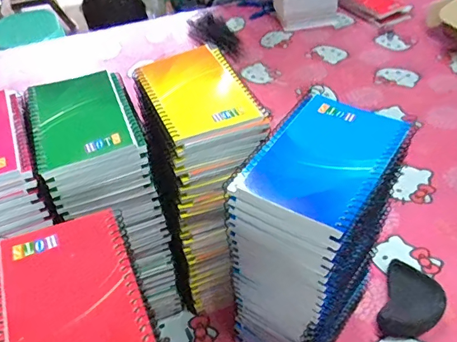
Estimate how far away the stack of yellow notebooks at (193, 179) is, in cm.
51.3
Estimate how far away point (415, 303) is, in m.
0.523
